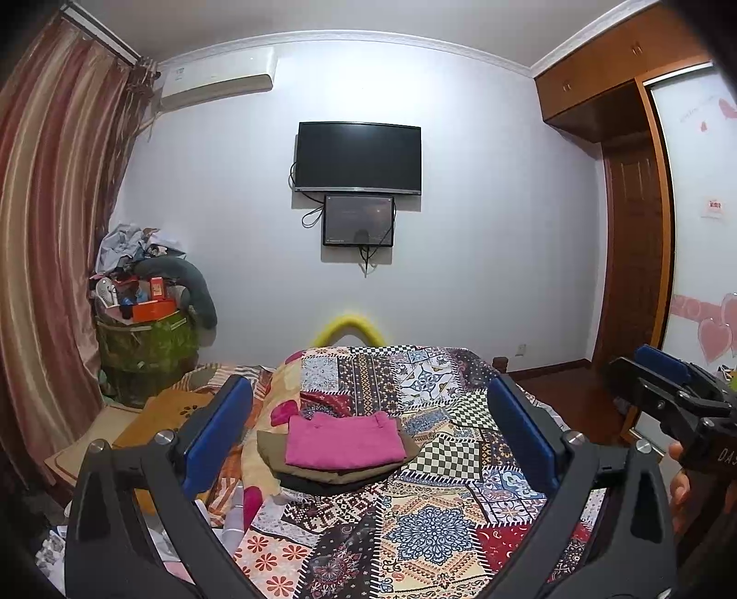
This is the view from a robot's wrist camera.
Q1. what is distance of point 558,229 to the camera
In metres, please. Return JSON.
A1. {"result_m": 1.76}

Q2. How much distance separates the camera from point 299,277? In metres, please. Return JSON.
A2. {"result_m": 1.63}

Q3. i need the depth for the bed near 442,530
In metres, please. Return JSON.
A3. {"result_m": 0.30}

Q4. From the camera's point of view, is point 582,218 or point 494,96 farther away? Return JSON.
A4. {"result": "point 582,218"}

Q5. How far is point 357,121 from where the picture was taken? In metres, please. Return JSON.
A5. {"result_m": 1.45}

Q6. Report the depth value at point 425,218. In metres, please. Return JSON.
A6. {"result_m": 1.64}

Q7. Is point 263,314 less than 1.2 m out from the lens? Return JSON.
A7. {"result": false}

